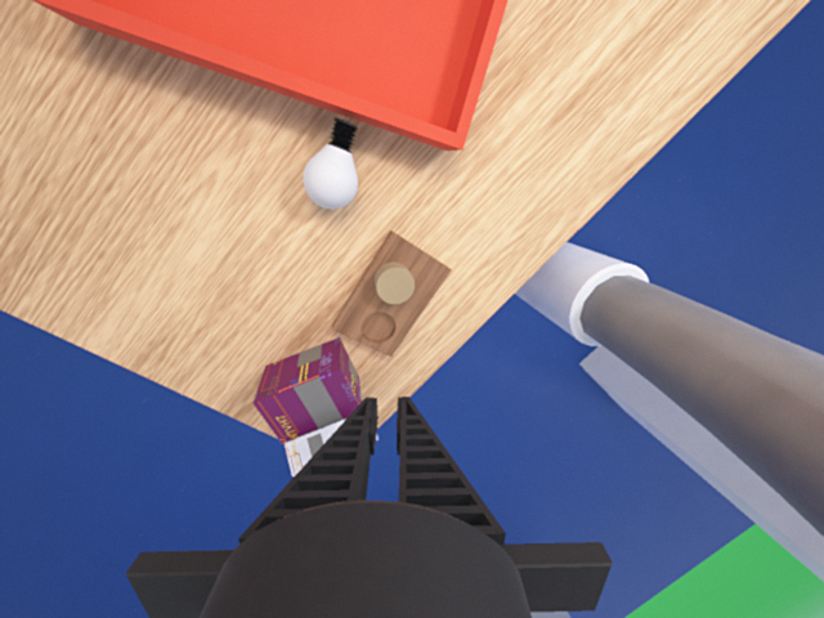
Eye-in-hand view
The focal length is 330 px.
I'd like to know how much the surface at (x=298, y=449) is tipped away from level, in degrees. Approximately 44 deg
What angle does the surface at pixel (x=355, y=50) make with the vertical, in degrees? Approximately 90 deg
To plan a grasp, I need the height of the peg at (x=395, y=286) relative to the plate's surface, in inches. Approximately 0.6 inches
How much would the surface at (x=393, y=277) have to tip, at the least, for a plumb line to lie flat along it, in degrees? Approximately 89 deg
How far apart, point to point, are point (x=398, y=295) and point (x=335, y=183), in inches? Approximately 3.8 inches
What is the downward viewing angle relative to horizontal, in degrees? Approximately 63 deg
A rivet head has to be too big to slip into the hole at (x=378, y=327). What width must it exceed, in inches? Approximately 1.2 inches
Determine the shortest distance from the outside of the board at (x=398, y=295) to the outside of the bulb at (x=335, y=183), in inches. Approximately 1.6 inches
